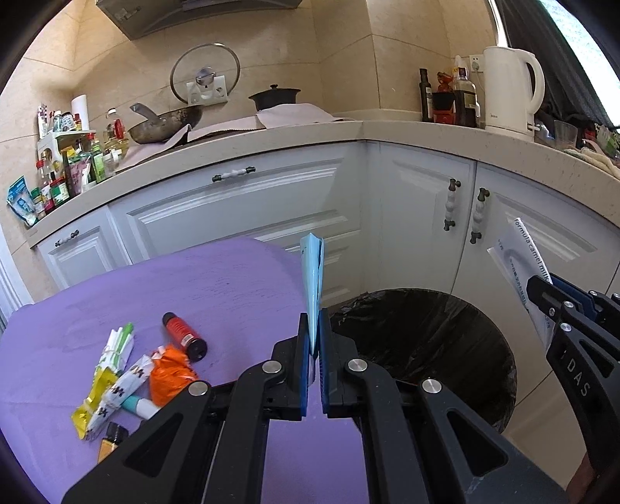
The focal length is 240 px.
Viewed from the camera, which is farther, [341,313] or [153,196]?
[153,196]

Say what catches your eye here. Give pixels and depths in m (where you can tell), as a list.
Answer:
- glossy red tube (184, 335): 0.187 m
- bin (446, 349): 0.301 m
- counter (426, 129): 0.416 m
- kettle (507, 93)
- cabinets (422, 216): 0.559 m
- purple cloth (194, 287): 0.282 m

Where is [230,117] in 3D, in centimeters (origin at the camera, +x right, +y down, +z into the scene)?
(-39.5, -68.5, 93.7)

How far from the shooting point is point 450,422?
5.0 centimetres

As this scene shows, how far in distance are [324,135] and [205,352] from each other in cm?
62.0

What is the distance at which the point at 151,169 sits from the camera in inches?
18.77

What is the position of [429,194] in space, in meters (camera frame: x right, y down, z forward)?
(0.282, -0.160, 0.514)

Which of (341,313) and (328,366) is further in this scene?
(341,313)

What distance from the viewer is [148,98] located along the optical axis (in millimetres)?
719

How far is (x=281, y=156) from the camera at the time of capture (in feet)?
2.00

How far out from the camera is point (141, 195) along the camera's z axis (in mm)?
506

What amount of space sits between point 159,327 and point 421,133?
59.2 centimetres

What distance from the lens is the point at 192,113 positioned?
2.086 ft

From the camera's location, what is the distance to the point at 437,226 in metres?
0.52

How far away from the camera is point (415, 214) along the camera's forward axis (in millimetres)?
584

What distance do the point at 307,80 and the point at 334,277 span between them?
99.2 cm

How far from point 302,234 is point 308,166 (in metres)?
0.22

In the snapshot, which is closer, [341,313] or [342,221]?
[341,313]
